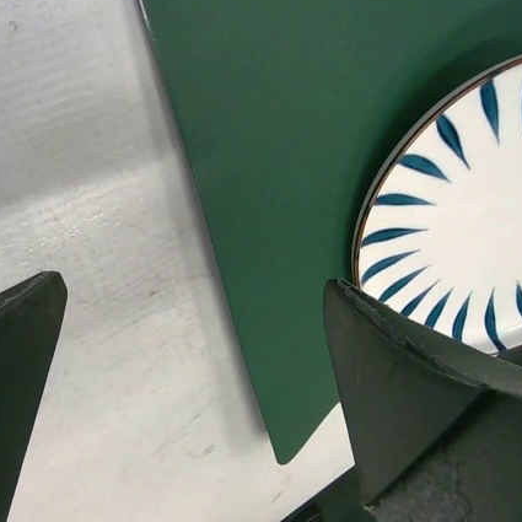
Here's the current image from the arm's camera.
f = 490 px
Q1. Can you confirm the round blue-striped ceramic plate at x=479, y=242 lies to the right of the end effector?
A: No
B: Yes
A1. B

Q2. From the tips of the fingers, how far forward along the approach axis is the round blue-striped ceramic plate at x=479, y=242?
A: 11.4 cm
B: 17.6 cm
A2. A

